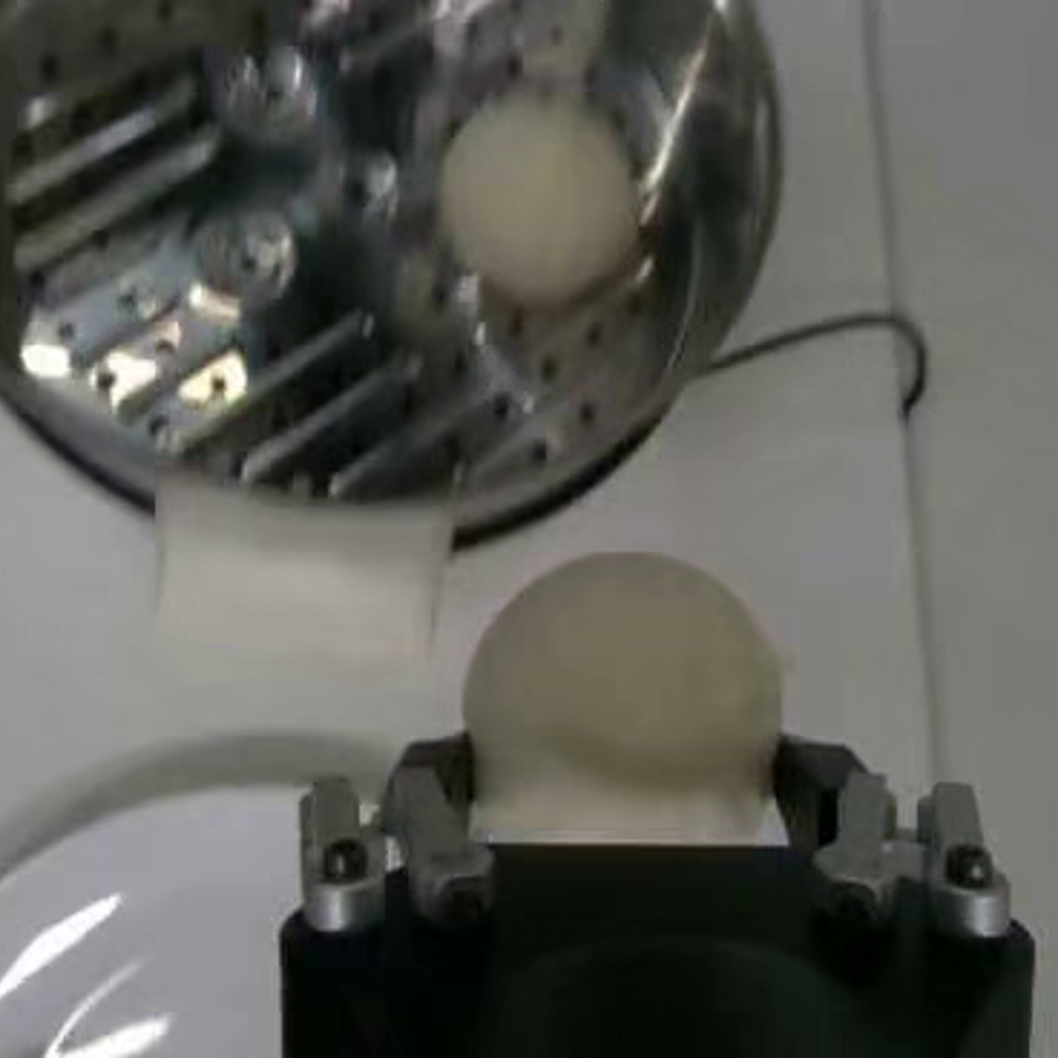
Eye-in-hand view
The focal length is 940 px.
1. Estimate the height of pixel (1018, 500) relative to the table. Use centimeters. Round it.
0
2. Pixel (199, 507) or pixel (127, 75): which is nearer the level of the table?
pixel (127, 75)
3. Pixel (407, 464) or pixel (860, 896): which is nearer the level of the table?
pixel (407, 464)
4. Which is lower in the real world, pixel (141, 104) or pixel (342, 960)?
pixel (141, 104)
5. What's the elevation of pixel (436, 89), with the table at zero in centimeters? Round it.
15
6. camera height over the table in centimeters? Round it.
48
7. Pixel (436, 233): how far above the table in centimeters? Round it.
15
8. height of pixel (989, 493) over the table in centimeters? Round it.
0
